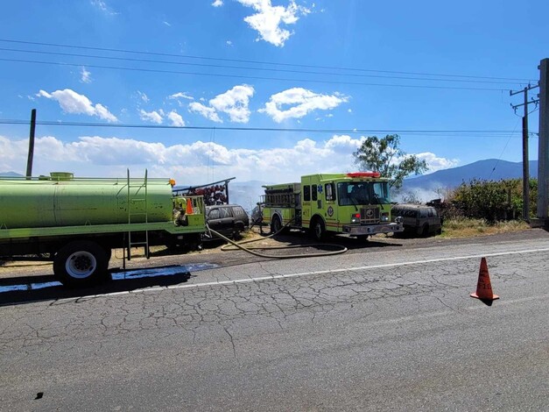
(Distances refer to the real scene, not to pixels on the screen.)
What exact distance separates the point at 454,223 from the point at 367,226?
953 cm

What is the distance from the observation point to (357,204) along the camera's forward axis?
1425 centimetres

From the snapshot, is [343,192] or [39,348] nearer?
[39,348]

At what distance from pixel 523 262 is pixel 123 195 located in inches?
353

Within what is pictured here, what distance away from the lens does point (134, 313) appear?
5.75 metres

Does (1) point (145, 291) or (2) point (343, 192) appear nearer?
(1) point (145, 291)

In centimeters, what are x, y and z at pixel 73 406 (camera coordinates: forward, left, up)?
(322, 164, -164)

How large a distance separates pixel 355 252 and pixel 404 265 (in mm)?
2789

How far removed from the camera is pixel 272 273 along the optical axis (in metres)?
8.42

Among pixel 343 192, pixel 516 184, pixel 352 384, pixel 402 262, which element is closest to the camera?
pixel 352 384

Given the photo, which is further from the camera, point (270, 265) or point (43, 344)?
point (270, 265)

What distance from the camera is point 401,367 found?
370 centimetres

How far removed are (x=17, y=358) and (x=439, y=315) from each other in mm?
5041

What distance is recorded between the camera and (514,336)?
4367mm

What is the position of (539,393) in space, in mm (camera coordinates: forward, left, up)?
(3186, -2150, -1515)

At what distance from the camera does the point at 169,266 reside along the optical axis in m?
10.2

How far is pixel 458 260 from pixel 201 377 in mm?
7514

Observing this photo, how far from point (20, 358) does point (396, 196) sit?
1240 inches

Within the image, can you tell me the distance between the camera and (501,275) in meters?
7.48

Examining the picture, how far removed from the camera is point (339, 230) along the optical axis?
46.5 feet

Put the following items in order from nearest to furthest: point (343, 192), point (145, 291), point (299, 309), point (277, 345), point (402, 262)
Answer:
1. point (277, 345)
2. point (299, 309)
3. point (145, 291)
4. point (402, 262)
5. point (343, 192)

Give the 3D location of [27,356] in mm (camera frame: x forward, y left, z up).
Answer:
(4281, 2689, -1635)

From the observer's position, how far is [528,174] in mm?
21875
